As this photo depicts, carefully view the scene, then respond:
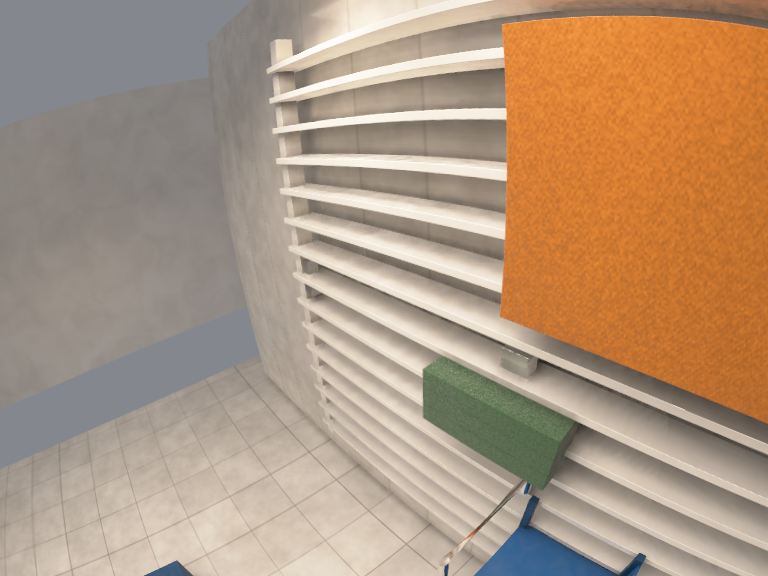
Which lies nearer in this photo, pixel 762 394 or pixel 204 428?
pixel 762 394

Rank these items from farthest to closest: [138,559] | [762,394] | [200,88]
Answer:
1. [200,88]
2. [138,559]
3. [762,394]

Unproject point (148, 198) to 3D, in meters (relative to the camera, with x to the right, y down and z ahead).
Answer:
(-2.303, -0.875, 3.120)

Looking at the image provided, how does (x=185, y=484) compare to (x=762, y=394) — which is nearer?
(x=762, y=394)

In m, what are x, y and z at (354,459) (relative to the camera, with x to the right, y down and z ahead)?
(-0.184, 1.067, 2.176)

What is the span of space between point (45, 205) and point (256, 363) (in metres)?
2.549

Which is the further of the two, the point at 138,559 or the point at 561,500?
the point at 138,559

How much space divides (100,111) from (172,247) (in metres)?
1.586

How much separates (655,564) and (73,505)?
307.4 cm

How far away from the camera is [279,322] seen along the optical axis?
231.1cm

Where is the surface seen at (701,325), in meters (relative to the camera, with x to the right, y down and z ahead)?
(0.473, 0.056, 0.420)

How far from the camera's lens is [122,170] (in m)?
2.857

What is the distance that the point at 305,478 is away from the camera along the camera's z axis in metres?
2.049

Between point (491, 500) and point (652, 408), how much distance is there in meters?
0.598

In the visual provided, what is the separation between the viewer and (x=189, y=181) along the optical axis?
3360 mm

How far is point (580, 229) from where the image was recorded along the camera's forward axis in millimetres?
540

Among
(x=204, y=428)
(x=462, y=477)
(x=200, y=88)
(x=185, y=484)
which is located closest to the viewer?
(x=462, y=477)

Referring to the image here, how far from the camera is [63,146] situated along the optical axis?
7.797 ft

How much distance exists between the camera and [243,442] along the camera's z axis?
2.320 m

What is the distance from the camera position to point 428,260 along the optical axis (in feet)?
3.028

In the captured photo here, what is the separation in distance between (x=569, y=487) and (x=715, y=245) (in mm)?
694

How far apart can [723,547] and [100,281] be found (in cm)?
443.9

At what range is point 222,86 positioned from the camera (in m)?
1.911
